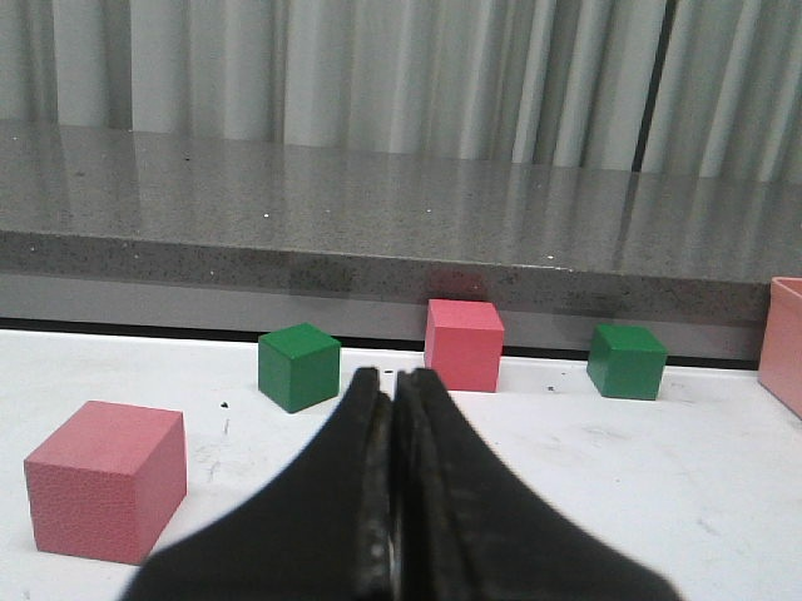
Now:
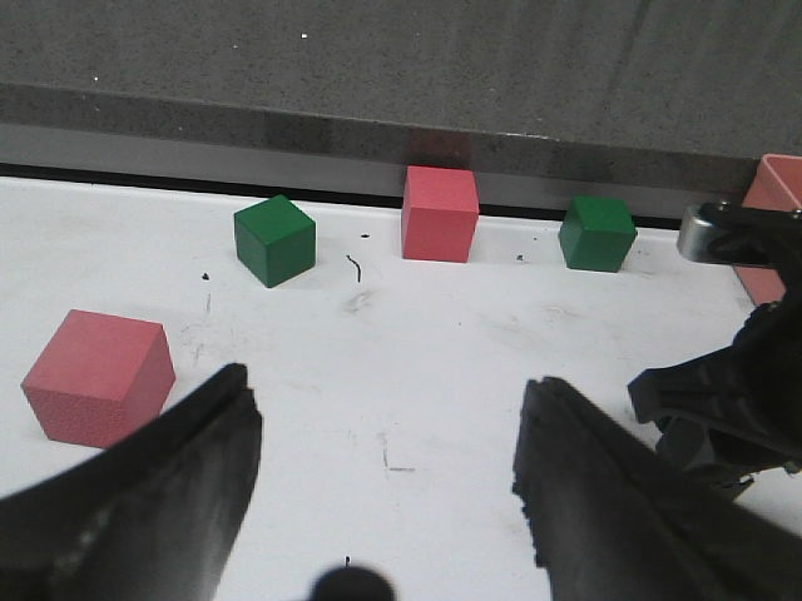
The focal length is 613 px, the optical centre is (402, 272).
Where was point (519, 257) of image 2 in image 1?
[550, 388]
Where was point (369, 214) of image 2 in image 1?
[390, 355]
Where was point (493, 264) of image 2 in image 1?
[523, 394]
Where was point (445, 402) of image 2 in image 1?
hidden
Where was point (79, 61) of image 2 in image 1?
[124, 222]
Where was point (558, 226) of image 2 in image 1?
[584, 364]
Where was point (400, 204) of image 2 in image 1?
[421, 344]
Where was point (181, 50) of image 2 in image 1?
[217, 217]
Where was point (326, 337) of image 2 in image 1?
hidden
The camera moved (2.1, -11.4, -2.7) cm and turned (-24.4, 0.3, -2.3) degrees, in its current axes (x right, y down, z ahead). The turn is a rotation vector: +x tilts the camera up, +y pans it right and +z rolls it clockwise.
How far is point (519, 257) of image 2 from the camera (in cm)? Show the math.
In image 1: (550, 388)
Lens distortion: small
Without the rotation = (550, 388) rotated by (24.4, -0.3, 2.3) degrees = (548, 129)
Shift in y = 129 - 257 = -128 px
Pixels from centre = 129 - 272 = -143 px
Depth = (focal length * move down - pixels from centre * move ahead) / shift = (613 * (-11.4) - (-143) * (-2.7)) / (-128) = (-6988.2 - 386.1) / (-128) = -7374.3 / (-128) = 57.6 cm
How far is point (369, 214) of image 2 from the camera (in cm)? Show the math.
In image 1: (390, 355)
Lens distortion: small
Without the rotation = (390, 355) rotated by (24.4, -0.3, 2.3) degrees = (388, 88)
Shift in y = 88 - 214 = -126 px
Pixels from centre = 88 - 272 = -184 px
Depth = (focal length * move down - pixels from centre * move ahead) / shift = (613 * (-11.4) - (-184) * (-2.7)) / (-126) = (-6988.2 - 496.8) / (-126) = -7485 / (-126) = 59.4 cm
